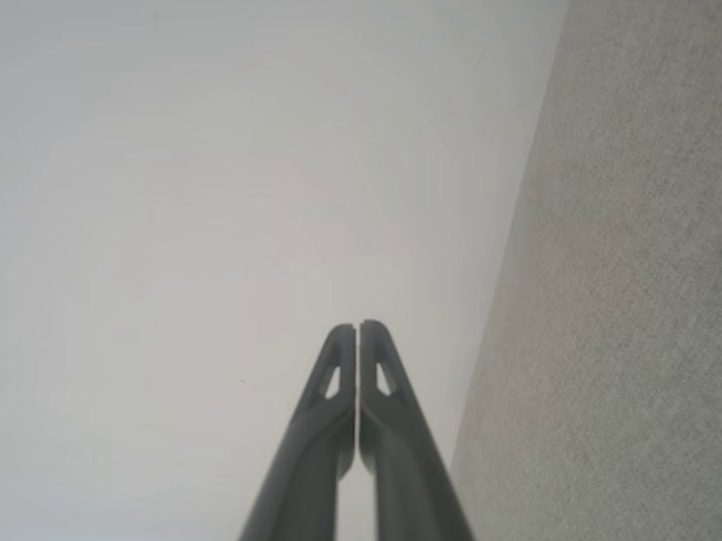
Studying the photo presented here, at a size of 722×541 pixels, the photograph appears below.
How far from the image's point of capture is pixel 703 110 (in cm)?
18.3

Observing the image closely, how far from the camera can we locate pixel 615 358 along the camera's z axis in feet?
0.781

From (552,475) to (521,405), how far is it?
7.0cm

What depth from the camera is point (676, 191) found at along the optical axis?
0.198 metres

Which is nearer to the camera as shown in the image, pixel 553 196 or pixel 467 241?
pixel 553 196

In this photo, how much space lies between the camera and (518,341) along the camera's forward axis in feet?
1.291

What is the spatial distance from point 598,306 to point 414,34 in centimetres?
38.1

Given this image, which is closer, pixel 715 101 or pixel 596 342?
pixel 715 101

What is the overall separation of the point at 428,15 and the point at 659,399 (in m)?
0.446

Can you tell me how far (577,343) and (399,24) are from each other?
0.390 metres

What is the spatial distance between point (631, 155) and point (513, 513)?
29.5 centimetres

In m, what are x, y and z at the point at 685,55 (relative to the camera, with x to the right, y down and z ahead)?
(0.140, -0.092, 0.194)

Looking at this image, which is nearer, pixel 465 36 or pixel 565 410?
pixel 565 410

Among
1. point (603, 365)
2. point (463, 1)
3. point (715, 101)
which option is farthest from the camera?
point (463, 1)

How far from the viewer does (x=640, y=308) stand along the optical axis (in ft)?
0.719

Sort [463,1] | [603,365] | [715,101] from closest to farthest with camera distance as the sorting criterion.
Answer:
1. [715,101]
2. [603,365]
3. [463,1]

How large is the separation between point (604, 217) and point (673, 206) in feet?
0.181

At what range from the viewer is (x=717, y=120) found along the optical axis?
0.576 feet

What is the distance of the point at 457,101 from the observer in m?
0.542

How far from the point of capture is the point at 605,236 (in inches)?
9.94

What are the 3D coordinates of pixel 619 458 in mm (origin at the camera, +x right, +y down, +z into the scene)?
(128, 93, 233)

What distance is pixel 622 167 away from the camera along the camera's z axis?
0.240 metres

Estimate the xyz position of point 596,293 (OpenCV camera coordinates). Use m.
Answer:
(0.130, 0.013, 0.258)
